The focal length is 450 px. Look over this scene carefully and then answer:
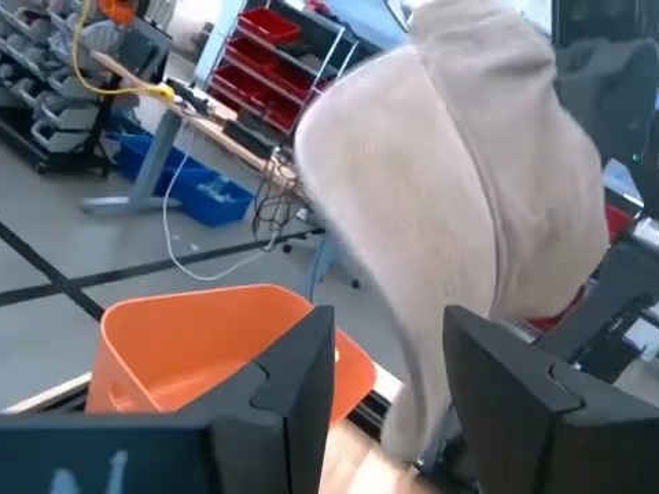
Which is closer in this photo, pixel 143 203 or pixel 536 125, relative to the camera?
pixel 536 125

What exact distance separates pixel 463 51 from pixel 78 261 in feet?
7.476

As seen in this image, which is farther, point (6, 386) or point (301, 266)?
point (301, 266)

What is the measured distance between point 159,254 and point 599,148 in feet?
8.303

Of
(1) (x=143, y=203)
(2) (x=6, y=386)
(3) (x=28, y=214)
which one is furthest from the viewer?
(1) (x=143, y=203)

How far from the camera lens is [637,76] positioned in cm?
22.3

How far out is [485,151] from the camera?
17.3cm

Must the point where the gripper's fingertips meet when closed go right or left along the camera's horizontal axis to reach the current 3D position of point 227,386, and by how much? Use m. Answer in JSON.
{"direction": "left", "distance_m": 0.031}

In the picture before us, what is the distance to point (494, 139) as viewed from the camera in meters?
0.176

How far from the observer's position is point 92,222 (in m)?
2.442

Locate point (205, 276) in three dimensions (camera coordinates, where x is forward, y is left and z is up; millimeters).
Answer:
(2534, 695, -166)

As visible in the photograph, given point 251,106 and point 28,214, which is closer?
point 28,214

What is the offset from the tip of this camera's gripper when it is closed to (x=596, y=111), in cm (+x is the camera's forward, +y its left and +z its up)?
(10.7, -11.8, 8.8)

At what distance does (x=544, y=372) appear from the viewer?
2.66 inches

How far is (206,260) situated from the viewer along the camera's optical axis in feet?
8.852

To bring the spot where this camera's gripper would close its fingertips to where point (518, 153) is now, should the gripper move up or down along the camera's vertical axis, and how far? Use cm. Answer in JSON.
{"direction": "up", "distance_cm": 5.9}

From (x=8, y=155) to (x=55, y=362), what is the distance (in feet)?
5.548

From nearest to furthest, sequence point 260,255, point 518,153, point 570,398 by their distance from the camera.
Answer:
point 570,398 → point 518,153 → point 260,255

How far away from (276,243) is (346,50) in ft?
7.699

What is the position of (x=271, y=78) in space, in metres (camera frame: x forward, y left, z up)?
(4.461, 0.574, 1.673)

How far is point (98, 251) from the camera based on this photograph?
224.4 cm

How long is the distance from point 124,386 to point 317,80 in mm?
4502

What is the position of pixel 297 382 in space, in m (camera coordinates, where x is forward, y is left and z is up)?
(0.068, 0.005, -0.021)

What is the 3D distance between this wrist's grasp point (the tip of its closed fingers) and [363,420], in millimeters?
540

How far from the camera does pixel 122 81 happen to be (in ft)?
8.104

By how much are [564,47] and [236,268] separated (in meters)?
2.637

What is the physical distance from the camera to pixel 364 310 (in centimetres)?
317.0
